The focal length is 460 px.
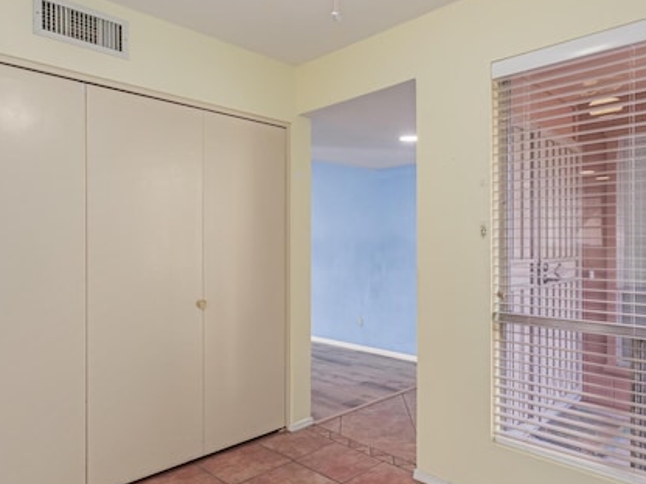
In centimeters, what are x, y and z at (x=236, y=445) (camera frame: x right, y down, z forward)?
(-54, 132, 303)

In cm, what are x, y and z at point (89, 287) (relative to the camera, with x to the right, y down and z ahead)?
(-116, 23, 246)

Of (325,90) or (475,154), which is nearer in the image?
(475,154)

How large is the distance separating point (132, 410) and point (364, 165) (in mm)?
3732

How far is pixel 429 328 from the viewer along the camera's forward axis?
8.02 ft

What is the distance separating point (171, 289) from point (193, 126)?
0.96 meters

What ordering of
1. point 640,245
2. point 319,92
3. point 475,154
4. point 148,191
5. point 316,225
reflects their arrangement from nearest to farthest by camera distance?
point 640,245 < point 475,154 < point 148,191 < point 319,92 < point 316,225

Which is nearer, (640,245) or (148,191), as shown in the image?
(640,245)

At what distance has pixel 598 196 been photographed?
1.90 metres

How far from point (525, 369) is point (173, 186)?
213 cm

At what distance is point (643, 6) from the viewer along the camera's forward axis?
5.67 ft

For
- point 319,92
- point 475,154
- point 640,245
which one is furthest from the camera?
point 319,92

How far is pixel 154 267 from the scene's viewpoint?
2678 millimetres

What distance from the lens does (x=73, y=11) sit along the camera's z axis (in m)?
2.40

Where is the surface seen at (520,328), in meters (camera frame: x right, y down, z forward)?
(0.98, 0.43, 2.19)

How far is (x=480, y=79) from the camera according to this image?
2.23 metres

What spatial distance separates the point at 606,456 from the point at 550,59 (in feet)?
5.71

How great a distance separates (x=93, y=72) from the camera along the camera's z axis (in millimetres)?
2460

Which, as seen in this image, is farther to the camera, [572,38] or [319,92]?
[319,92]

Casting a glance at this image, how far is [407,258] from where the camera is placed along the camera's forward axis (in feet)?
17.6

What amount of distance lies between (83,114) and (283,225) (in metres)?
1.34

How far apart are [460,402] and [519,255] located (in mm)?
808

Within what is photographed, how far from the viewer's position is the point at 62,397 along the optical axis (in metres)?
2.38
